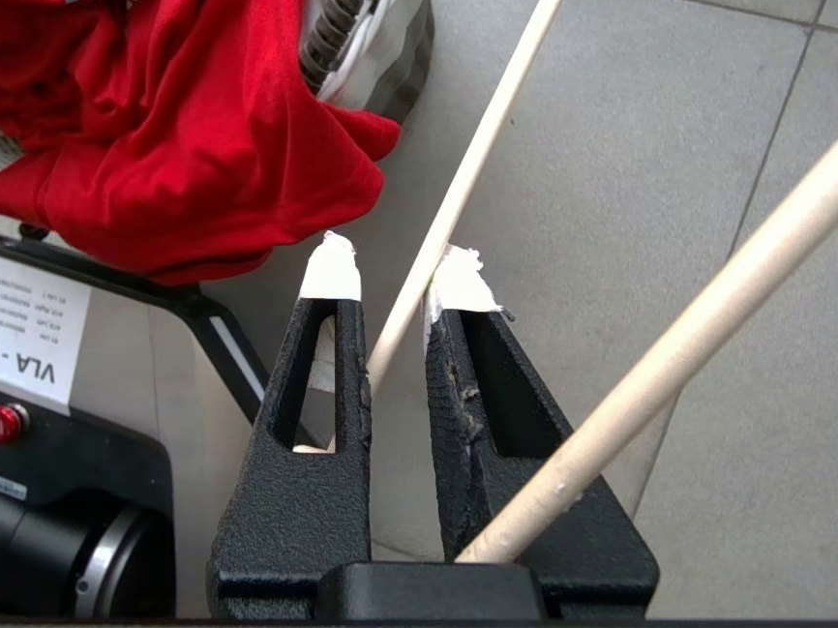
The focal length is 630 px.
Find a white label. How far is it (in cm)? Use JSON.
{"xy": [22, 305], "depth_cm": 44.1}
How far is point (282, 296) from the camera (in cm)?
64.0
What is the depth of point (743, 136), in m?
0.555
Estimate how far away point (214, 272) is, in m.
0.373
